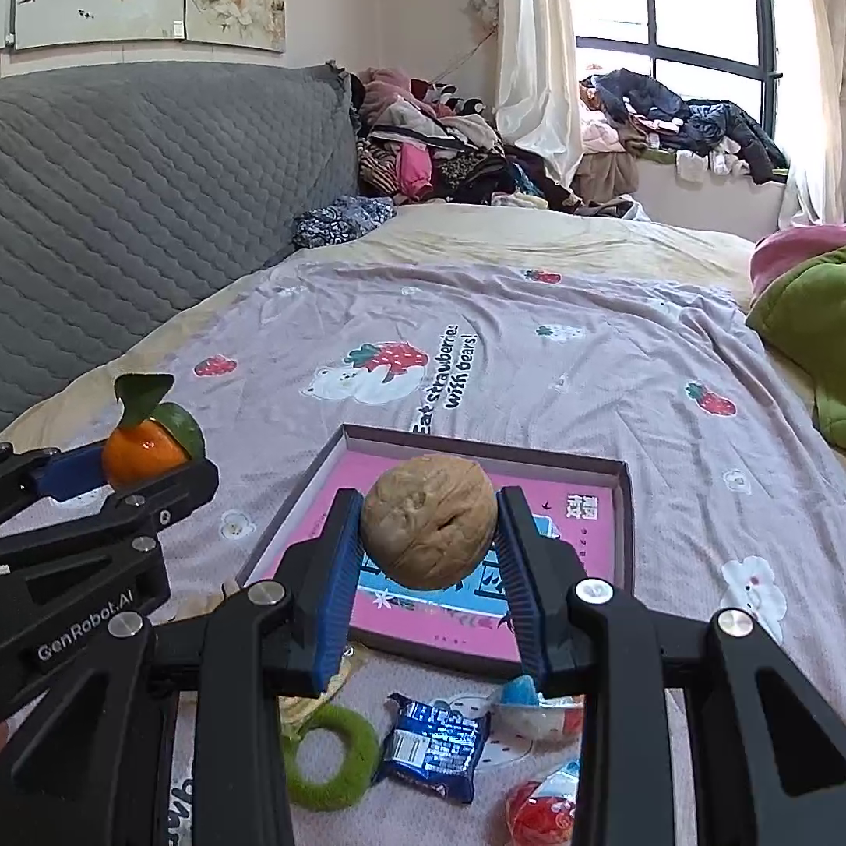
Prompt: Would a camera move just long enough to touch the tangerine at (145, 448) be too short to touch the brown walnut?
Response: no

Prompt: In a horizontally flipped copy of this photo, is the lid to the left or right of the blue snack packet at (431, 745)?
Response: left

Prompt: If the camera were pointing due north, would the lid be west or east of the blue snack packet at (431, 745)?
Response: east

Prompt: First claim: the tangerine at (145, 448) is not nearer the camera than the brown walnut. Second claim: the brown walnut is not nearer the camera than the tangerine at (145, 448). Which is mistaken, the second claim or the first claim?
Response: the second claim

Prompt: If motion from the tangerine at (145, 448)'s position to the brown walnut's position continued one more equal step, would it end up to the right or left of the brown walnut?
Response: right

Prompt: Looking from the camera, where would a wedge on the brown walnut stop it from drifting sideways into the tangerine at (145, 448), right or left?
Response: left

